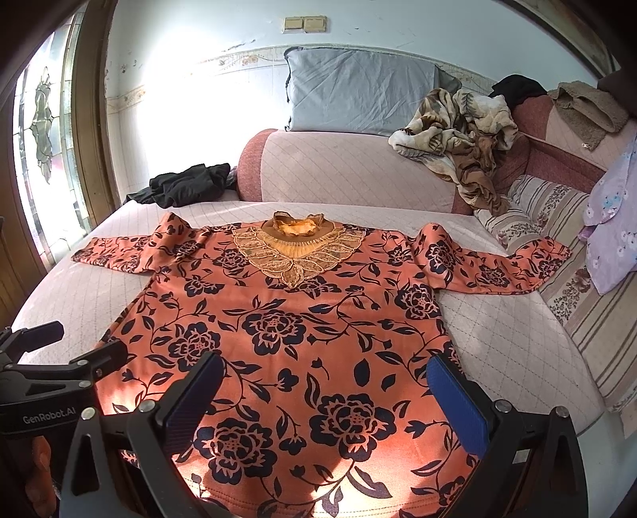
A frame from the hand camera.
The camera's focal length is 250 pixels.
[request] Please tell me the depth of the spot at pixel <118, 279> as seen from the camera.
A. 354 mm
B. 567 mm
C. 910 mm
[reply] A
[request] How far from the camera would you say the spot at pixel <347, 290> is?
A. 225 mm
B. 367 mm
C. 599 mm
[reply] B
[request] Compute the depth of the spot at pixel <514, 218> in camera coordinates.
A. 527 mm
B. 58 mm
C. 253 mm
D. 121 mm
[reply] A
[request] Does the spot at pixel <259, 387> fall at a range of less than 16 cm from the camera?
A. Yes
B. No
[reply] B
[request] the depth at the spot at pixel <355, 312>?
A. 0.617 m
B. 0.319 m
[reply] B
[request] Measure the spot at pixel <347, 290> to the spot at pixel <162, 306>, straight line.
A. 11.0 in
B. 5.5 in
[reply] A
